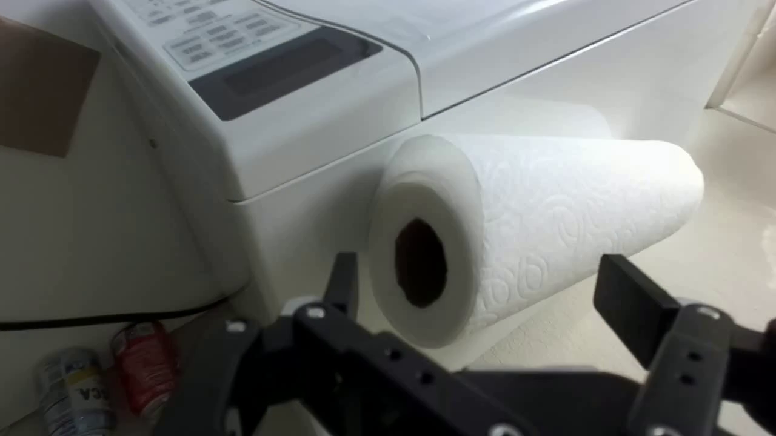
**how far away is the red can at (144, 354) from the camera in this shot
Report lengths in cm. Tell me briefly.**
Approximately 53.3cm.

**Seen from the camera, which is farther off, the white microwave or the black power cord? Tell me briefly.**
Looks like the black power cord.

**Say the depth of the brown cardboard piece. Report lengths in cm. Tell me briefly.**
I'd say 37.1cm.

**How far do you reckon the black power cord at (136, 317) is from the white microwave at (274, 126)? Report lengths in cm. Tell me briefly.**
Looks like 49.1cm.

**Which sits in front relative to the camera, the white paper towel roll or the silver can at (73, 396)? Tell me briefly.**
The white paper towel roll, by the look of it.

